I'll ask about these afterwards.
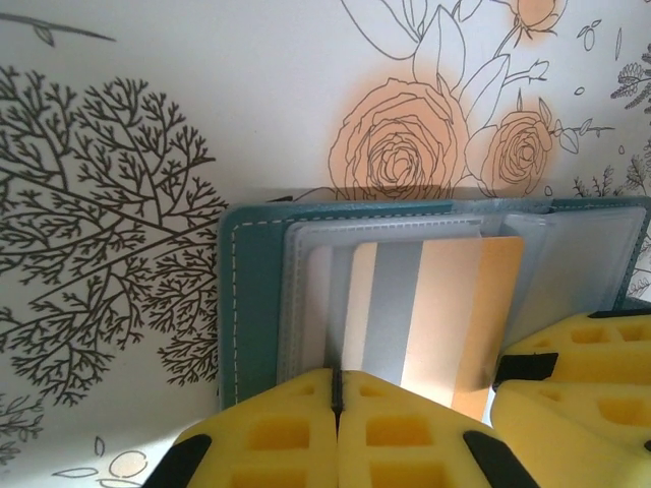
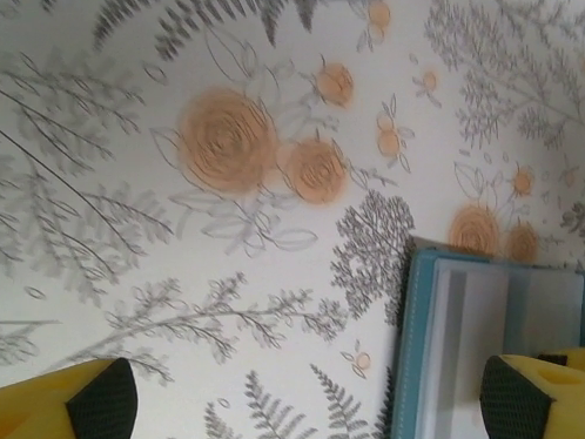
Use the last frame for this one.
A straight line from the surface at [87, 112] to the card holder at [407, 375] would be 173 mm long.
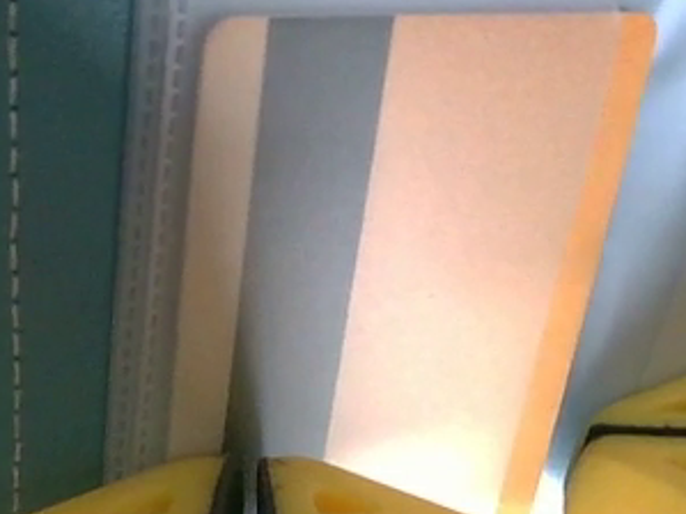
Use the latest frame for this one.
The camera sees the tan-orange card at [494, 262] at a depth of 101 mm.
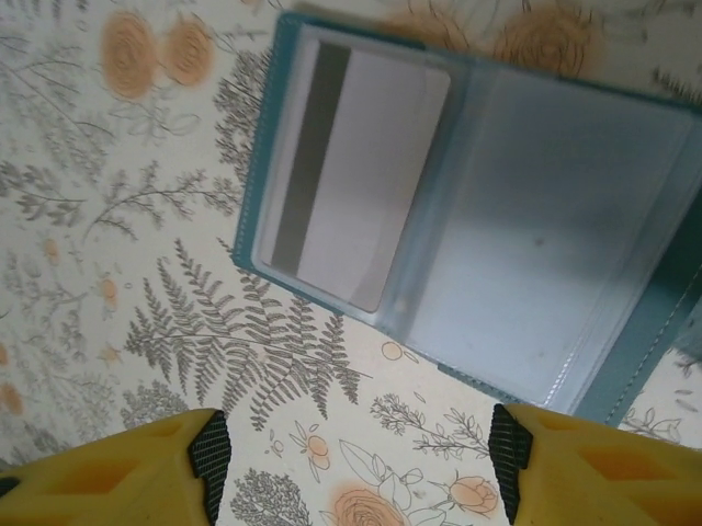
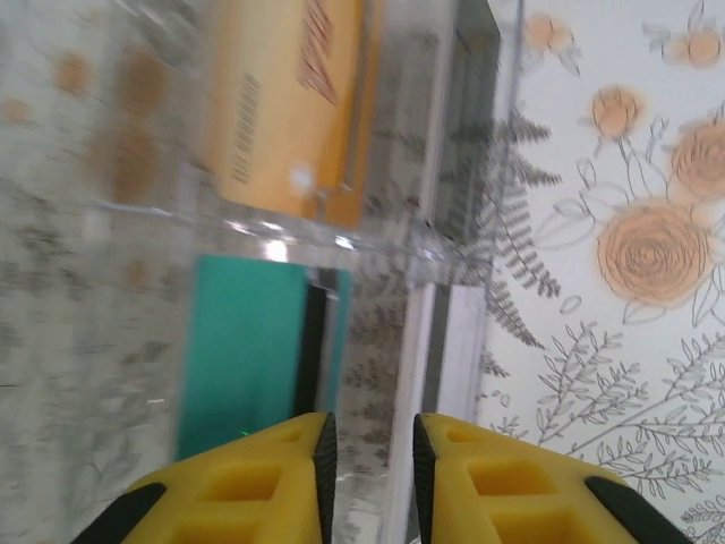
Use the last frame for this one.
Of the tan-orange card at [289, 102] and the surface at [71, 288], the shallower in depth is the tan-orange card at [289, 102].
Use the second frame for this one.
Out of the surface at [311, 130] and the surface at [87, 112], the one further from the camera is the surface at [311, 130].
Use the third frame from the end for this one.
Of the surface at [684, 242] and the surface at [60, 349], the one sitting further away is the surface at [684, 242].
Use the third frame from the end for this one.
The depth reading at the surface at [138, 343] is 83 mm.
